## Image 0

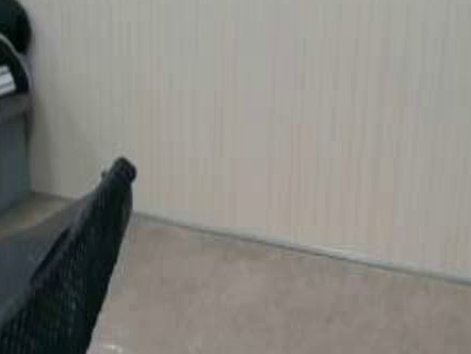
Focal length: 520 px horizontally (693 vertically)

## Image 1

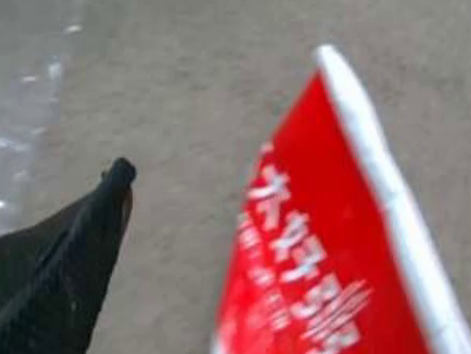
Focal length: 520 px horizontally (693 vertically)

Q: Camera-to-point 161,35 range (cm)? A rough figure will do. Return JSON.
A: {"answer_cm": 28}
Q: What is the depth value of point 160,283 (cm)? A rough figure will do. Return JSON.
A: {"answer_cm": 23}
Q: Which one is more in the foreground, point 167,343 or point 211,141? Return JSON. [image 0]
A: {"answer": "point 167,343"}
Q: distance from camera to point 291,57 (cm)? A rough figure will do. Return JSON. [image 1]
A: {"answer_cm": 28}
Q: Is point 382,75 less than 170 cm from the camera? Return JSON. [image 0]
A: {"answer": true}
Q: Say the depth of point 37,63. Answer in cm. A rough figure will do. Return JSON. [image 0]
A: {"answer_cm": 135}
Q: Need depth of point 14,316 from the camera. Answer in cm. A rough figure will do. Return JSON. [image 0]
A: {"answer_cm": 8}
